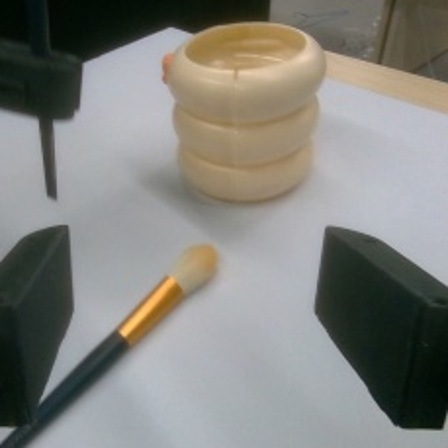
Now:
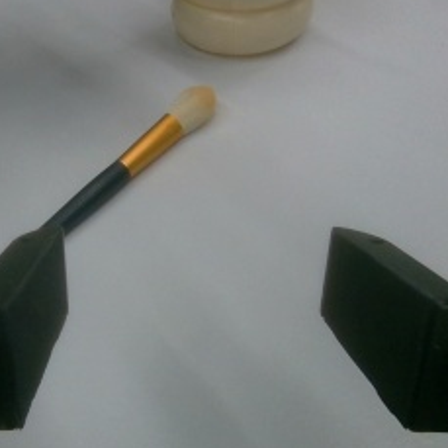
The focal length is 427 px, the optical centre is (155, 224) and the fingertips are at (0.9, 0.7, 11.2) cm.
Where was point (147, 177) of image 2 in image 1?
[145, 345]
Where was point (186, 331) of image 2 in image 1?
out of view
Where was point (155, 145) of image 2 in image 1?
[154, 311]
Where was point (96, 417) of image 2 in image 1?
out of view
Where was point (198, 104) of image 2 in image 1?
[199, 264]
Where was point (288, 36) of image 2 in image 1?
[292, 182]
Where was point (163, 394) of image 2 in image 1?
out of view
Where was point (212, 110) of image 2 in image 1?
[213, 267]
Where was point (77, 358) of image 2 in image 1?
out of view
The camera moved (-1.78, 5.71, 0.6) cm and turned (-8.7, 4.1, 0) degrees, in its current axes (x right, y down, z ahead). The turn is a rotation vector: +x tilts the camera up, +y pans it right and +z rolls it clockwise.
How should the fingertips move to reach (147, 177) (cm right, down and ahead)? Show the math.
Match in image 1: (145, 345)
Lens distortion: small
Without the rotation = (145, 345) rotated by (8.7, -4.1, 0) degrees = (115, 278)
Disparity in y = 278 - 177 = 101 px
Pixels from centre = 278 - 224 = 54 px
Depth = (focal length * move down - pixels from centre * move ahead) / disparity = (427 * 5.71 - 54 * 0.6) / 101 = (2438.17 - 32.4) / 101 = 2405.77 / 101 = 23.8 cm
Right of the camera = (x - centre x) * depth / focal length = (147 - 155) * 23.8 / 427 = -0.4 cm
Down from the camera = (y - centre y) * depth / focal length = (177 - 224) * 23.8 / 427 = -2.6 cm
From the fingertips = (right, down, depth) - fingertips = (-0.4, -2.6, 23.8) - (0.9, 0.7, 11.2) = (-1.3, -3.3, 12.6) cm
Between the fingers? no
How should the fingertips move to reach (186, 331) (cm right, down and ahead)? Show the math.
Match in image 1: out of view, so can't triangulate
Depth ~ 17.9 cm
Right of the camera = (x - centre x) * depth / focal length = (186 - 155) * 17.9 / 427 = 1.3 cm
Down from the camera = (y - centre y) * depth / focal length = (331 - 224) * 17.9 / 427 = 4.5 cm
From the fingertips = (right, down, depth) - fingertips = (1.3, 4.5, 17.9) - (0.9, 0.7, 11.2) = (0.4, 3.8, 6.7) cm
Between the fingers? no
